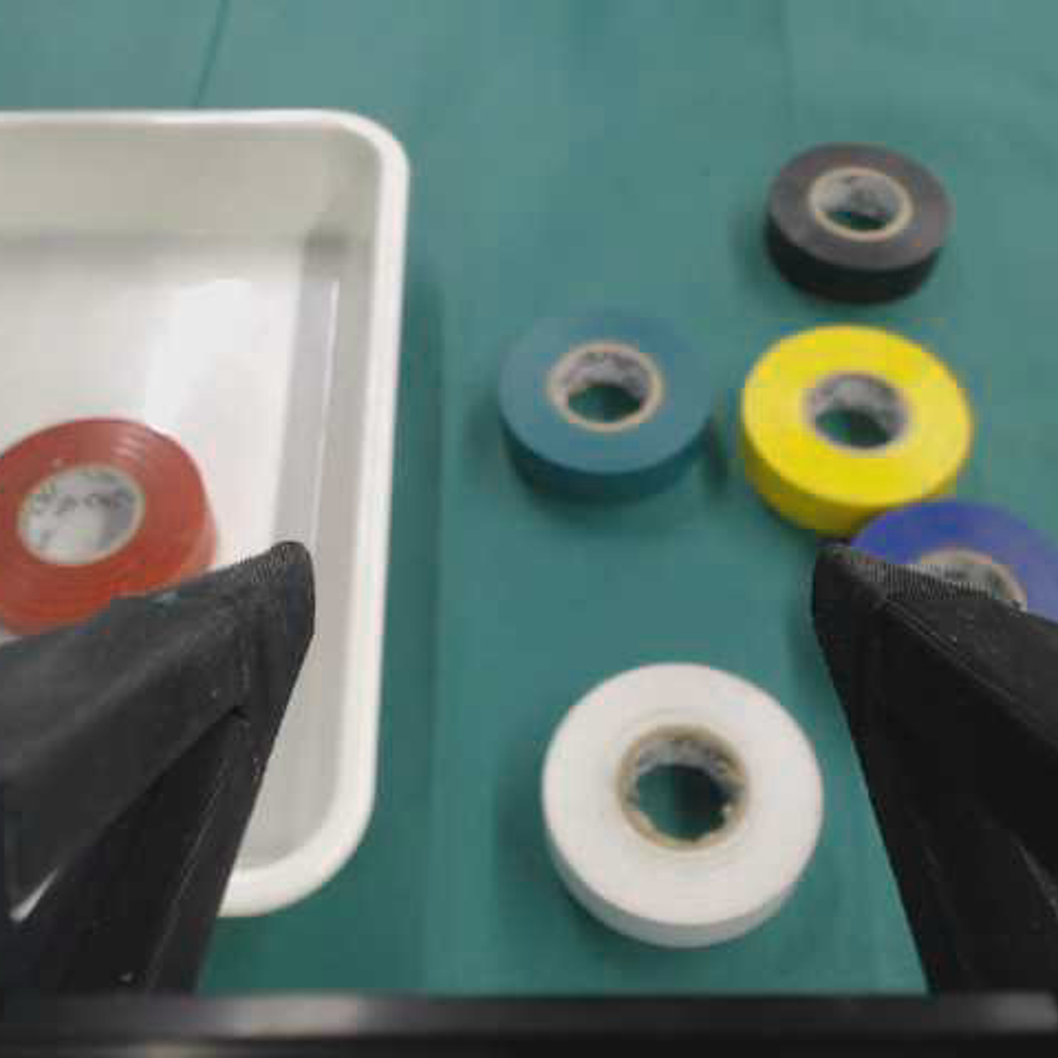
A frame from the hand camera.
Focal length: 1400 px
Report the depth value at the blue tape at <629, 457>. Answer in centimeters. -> About 45.0 centimeters.
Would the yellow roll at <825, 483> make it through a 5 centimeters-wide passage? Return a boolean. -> False
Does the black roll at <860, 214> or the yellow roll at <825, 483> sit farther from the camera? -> The black roll.
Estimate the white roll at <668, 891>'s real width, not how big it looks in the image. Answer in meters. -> About 0.075 meters.
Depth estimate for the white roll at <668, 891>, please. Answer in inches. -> About 14.5 inches.
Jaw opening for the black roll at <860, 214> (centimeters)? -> About 6.6 centimeters.
